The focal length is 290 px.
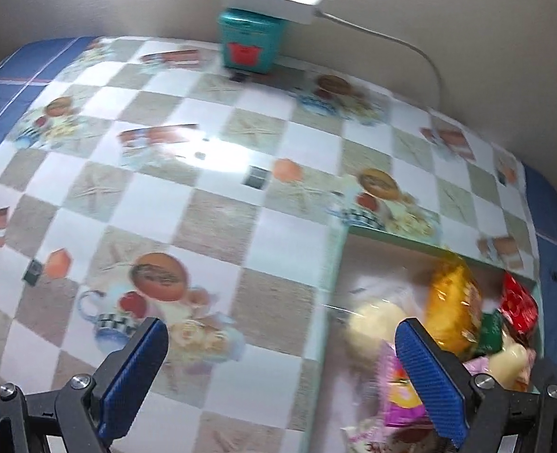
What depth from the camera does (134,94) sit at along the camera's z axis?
1.024ft

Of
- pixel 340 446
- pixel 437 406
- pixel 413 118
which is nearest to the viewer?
pixel 437 406

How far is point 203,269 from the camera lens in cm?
23.3

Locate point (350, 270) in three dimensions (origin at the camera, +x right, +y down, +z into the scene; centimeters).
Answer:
(6.3, 3.8, 24.9)

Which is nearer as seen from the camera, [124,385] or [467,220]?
[124,385]

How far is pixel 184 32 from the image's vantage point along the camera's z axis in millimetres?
375

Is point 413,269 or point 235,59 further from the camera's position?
point 235,59

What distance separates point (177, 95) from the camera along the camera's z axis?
320 mm

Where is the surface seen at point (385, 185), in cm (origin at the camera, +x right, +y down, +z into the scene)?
(11.8, -4.6, 30.6)

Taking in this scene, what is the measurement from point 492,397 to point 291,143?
0.961 ft

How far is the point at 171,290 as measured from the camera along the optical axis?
22.0cm

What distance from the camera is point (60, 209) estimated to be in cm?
23.0

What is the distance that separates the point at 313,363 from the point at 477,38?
46.1 centimetres

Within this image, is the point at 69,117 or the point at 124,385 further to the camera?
the point at 69,117

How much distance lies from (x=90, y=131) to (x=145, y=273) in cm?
19.4

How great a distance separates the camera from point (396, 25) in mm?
307

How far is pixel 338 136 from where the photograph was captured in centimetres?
32.7

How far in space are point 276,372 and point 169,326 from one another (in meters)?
0.091

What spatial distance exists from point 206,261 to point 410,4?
0.403 meters

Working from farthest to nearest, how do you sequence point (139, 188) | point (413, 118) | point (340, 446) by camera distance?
point (413, 118) > point (139, 188) > point (340, 446)

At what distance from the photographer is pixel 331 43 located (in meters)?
0.361

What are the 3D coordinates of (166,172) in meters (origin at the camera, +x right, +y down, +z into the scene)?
(-0.109, -0.053, 0.268)
